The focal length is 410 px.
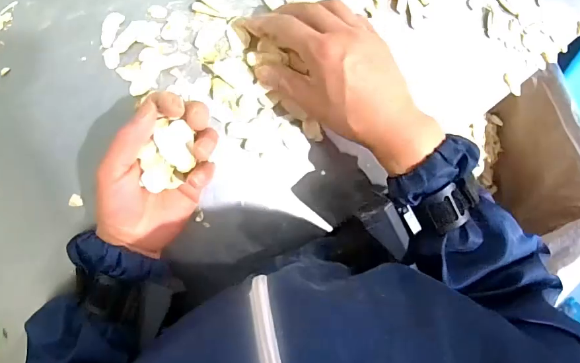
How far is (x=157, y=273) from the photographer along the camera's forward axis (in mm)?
324

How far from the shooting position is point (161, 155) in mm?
303

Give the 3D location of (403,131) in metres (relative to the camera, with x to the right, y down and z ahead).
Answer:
(0.087, -0.039, 0.302)

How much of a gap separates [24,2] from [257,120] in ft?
0.859

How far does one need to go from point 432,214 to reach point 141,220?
0.233 metres

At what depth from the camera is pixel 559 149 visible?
25.13 inches

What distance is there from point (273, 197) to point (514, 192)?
69.1 centimetres

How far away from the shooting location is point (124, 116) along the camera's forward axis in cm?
34.2

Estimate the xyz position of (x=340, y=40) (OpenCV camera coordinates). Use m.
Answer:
(0.039, -0.107, 0.293)

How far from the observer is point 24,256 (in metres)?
0.334

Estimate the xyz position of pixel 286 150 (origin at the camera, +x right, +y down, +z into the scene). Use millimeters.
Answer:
(-3, -28, 376)

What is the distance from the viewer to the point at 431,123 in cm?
30.7

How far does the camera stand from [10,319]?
0.332 metres

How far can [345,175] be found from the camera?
0.399 metres

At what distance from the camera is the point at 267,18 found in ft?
1.030
